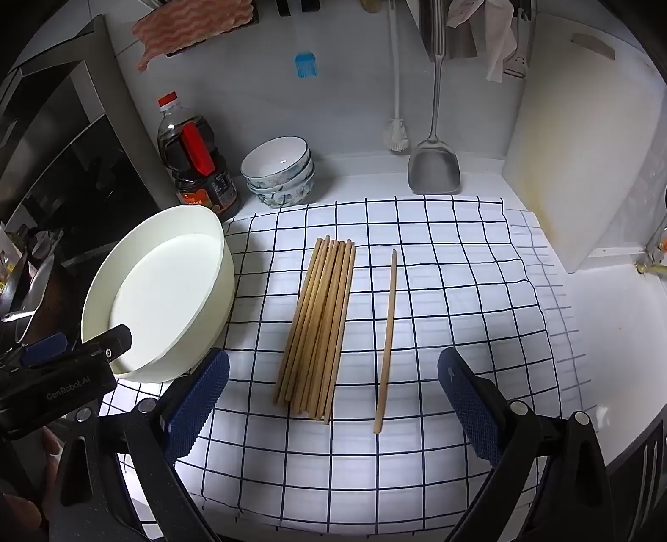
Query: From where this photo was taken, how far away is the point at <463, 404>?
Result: Roughly 3.1 inches
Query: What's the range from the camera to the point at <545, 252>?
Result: Roughly 12.9 inches
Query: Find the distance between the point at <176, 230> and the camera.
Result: Roughly 15.7 inches
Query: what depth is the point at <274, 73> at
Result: Roughly 12.9 inches
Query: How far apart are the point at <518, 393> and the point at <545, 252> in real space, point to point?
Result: Roughly 9.8 inches
